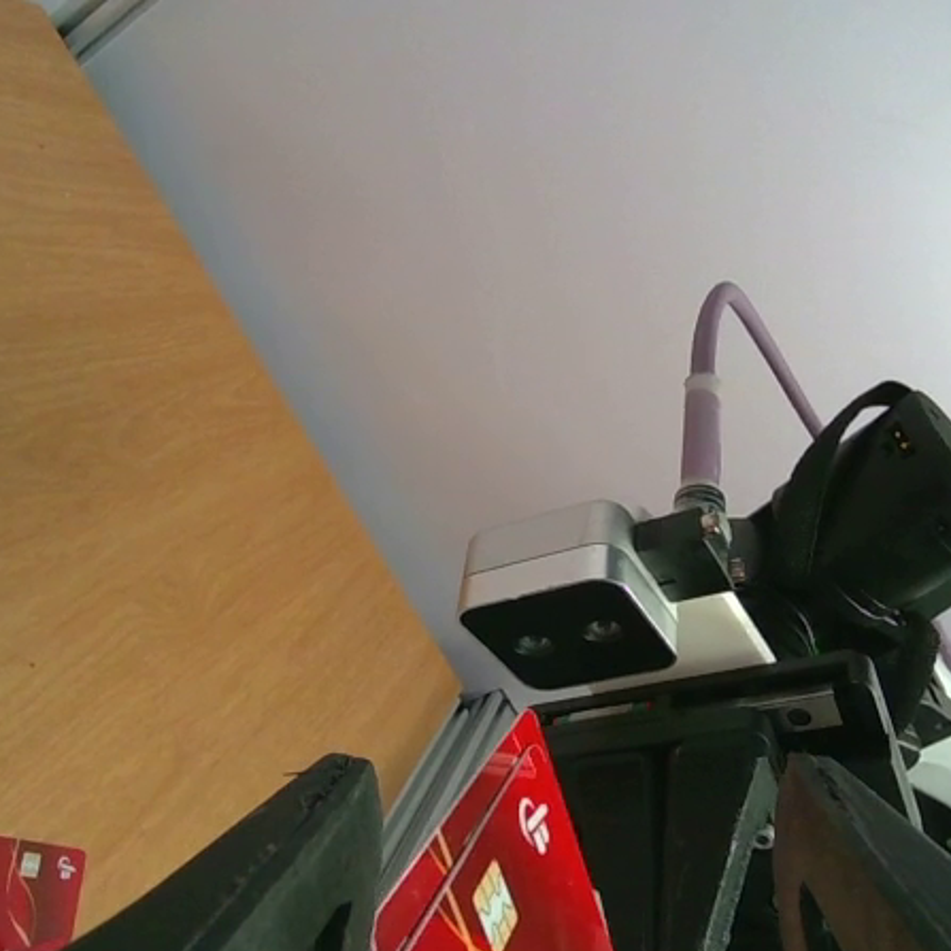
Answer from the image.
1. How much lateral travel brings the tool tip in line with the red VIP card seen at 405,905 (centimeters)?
left: 2.1
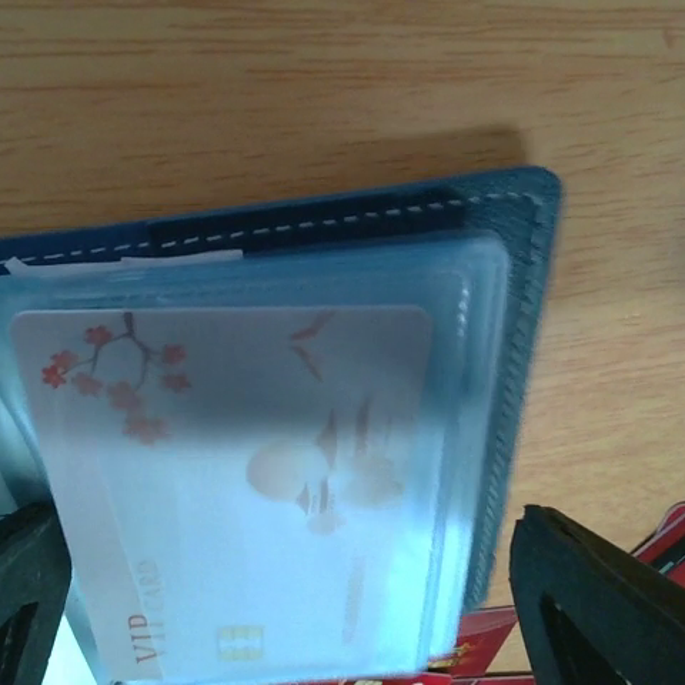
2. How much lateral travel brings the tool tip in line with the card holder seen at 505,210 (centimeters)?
right: 3.2
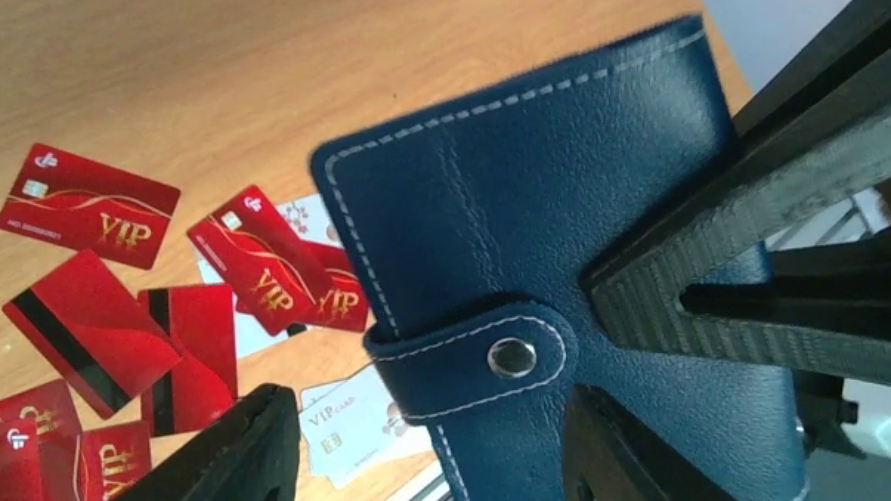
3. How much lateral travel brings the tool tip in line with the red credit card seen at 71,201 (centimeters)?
left: 21.3
